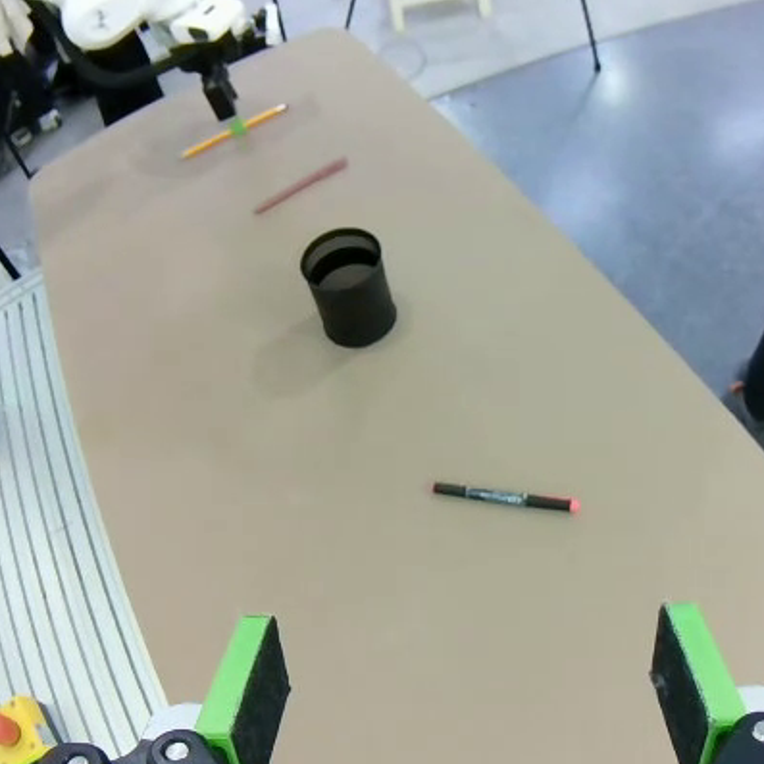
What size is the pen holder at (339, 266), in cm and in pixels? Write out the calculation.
Real size ≈ 12.3 cm
Edge pixels: (330, 231), (373, 341)
Size in the image = sqrt((373 - 330)^2 + (341 - 231)^2) = 118 px
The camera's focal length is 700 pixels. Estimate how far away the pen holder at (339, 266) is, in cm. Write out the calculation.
Depth = focal length * real size / size in the image = 700 * 12.3 / 118 = 73.0 cm
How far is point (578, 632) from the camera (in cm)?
57.1
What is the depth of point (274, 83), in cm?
100.3
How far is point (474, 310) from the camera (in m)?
0.742
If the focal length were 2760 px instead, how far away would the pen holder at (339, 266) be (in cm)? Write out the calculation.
Depth = focal length * real size / size in the image = 2760 * 12.3 / 118 = 287.7 cm
